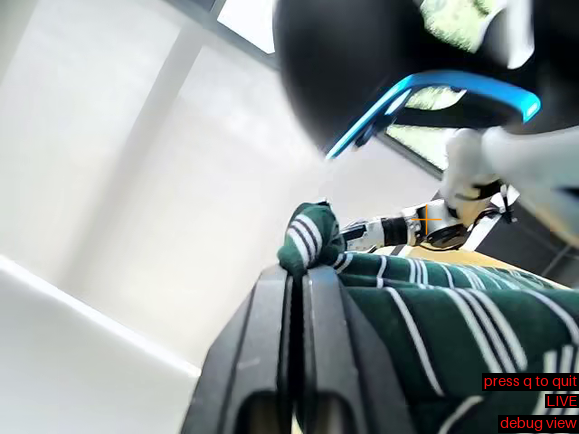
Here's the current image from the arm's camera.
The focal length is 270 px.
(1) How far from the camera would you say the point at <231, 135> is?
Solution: That's 34.6 inches.
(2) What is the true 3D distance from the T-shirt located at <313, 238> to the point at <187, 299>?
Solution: About 39.9 inches.
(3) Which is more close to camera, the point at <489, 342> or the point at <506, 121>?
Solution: the point at <489, 342>
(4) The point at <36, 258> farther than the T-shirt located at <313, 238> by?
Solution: Roughly 33.9 inches farther from the camera.
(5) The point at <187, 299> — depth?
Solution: Estimated at 39.1 inches.
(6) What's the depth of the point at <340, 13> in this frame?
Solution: I'd estimate 6.0 inches.
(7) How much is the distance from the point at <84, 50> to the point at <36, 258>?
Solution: I get 27.7 inches.
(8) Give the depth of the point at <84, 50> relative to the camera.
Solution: Depth: 32.4 inches.
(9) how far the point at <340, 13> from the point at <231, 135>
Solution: That's roughly 30.9 inches.
